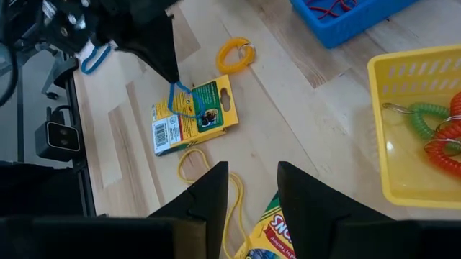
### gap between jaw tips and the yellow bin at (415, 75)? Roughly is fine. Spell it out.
seventeen centimetres

